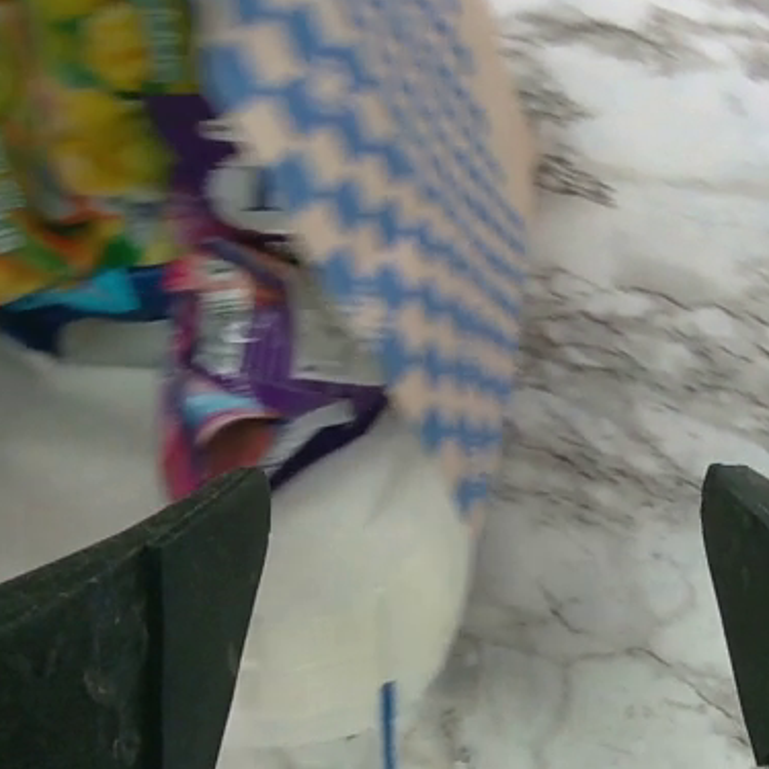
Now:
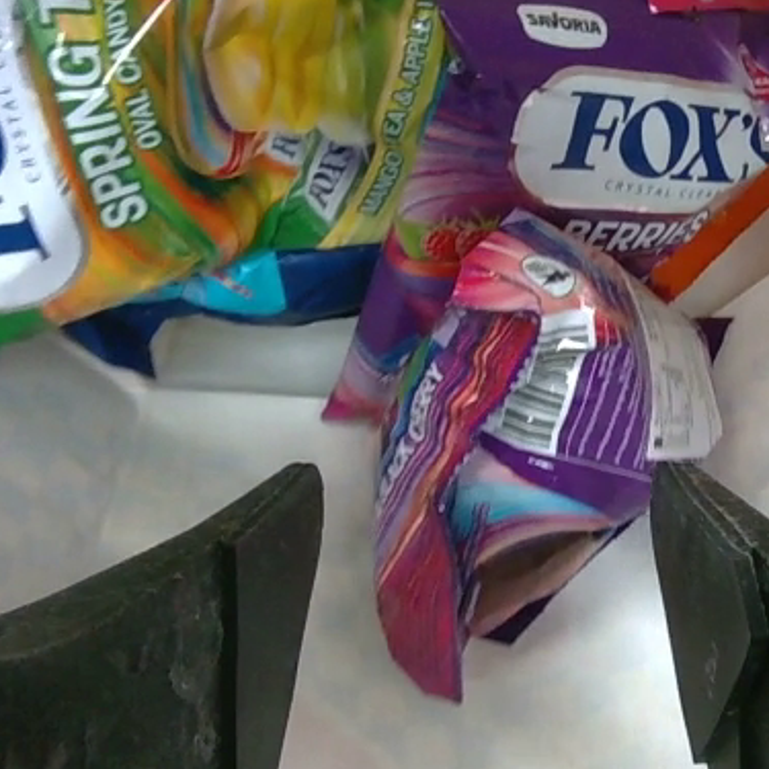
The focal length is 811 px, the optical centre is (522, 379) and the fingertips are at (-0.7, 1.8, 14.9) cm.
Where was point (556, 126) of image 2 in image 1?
[236, 183]
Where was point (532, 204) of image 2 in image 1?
[228, 232]
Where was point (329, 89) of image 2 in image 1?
[132, 169]
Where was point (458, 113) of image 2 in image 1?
[181, 184]
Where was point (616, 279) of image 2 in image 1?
[277, 270]
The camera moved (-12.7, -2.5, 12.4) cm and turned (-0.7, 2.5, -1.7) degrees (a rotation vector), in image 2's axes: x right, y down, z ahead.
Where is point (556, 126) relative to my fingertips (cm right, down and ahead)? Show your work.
Match in image 1: (236, 183)
Lens distortion: small
Corrected for the turn = (236, 183) rotated by (0.7, -2.5, 1.7) degrees = (201, 160)
Parallax in x = 201 - 556 = -355 px
Pixels from centre = 201 - 522 = -321 px
Depth = (focal length × move right - pixels from centre × move ahead) / parallax = (811 × (-12.7) - (-321) × 12.4) / (-355) = (-10299.7 - (-3980.4)) / (-355) = -6319.3 / (-355) = 17.8 cm
Right of the camera = (x - centre x) × depth / focal length = (556 - 522) × 17.8 / 811 = 0.7 cm
Down from the camera = (y - centre y) × depth / focal length = (126 - 379) × 17.8 / 811 = -5.6 cm
Offset = (right, down, depth) - fingertips = (0.7, -5.6, 17.8) - (-0.7, 1.8, 14.9) = (1.4, -7.4, 2.9) cm
Would the fingertips close on that exact spot? no
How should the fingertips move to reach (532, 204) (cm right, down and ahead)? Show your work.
Match in image 1: (228, 232)
Lens distortion: small
Corrected for the turn = (228, 232) rotated by (0.7, -2.5, 1.7) degrees = (191, 210)
Parallax in x = 191 - 532 = -341 px
Pixels from centre = 191 - 522 = -331 px
Depth = (focal length × move right - pixels from centre × move ahead) / parallax = (811 × (-12.7) - (-331) × 12.4) / (-341) = (-10299.7 - (-4104.4)) / (-341) = -6195.3 / (-341) = 18.2 cm
Right of the camera = (x - centre x) × depth / focal length = (532 - 522) × 18.2 / 811 = 0.2 cm
Down from the camera = (y - centre y) × depth / focal length = (204 - 379) × 18.2 / 811 = -3.9 cm
Offset = (right, down, depth) - fingertips = (0.2, -3.9, 18.2) - (-0.7, 1.8, 14.9) = (0.9, -5.7, 3.3) cm
Would the fingertips close on that exact spot? no
